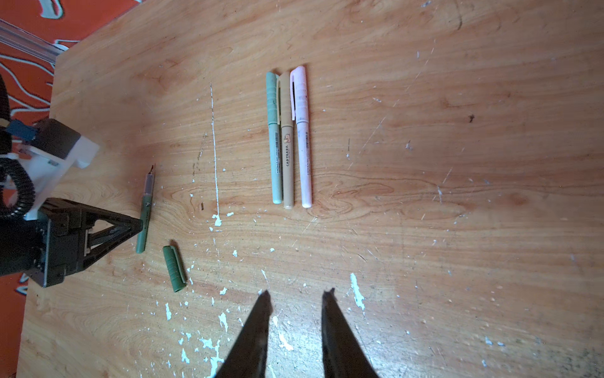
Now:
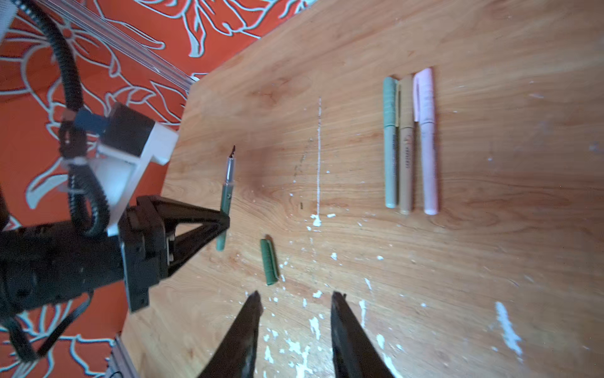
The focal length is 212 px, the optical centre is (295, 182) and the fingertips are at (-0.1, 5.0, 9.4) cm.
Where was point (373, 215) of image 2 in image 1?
[265, 211]
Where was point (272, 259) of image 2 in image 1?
[177, 265]
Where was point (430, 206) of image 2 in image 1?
[306, 200]
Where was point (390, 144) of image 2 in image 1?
[274, 142]
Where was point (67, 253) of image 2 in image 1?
out of view
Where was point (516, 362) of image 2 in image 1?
[361, 315]
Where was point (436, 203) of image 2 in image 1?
[310, 197]
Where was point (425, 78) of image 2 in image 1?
[299, 77]
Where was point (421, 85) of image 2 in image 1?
[296, 83]
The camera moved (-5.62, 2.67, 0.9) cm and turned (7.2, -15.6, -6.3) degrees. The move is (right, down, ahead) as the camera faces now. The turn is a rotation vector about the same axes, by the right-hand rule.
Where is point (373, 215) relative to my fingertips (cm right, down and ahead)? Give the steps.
Same point in image 1: (265, 211)
Lens distortion: small
Without the rotation = (265, 211) rotated by (-7.2, 15.6, 6.3) degrees = (318, 238)
Parallax in x = 318 - 373 = -55 px
Pixels from centre = 318 - 295 = 23 px
Depth = (focal length * move right - pixels from centre * move ahead) / parallax = (212 * (-5.62) - 23 * 0.9) / (-55) = (-1191.44 - 20.7) / (-55) = -1212.14 / (-55) = 22.0 cm
Right of the camera ≈ 8.1 cm
Down from the camera ≈ 3.2 cm
From the fingertips = (right, down, depth) - fingertips = (8.1, 3.2, 22.0) - (-0.1, 5.0, 9.4) = (8.2, -1.8, 12.6) cm
If I closed now, would that point be between the fingertips? no
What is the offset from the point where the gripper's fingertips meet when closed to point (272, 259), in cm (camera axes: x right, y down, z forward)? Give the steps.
Same point in image 1: (177, 265)
Lens distortion: small
Without the rotation = (177, 265) rotated by (-7.2, 15.6, 6.3) degrees = (231, 276)
Parallax in x = 231 - 272 = -41 px
Pixels from centre = 231 - 295 = -64 px
Depth = (focal length * move right - pixels from centre * move ahead) / parallax = (212 * (-5.62) - (-64) * 0.9) / (-41) = (-1191.44 - (-57.6)) / (-41) = -1133.84 / (-41) = 27.7 cm
Right of the camera ≈ -3.0 cm
Down from the camera ≈ 9.3 cm
From the fingertips = (right, down, depth) - fingertips = (-3.0, 9.3, 27.7) - (-0.1, 5.0, 9.4) = (-2.9, 4.3, 18.3) cm
If I closed now, would that point be between the fingertips? no
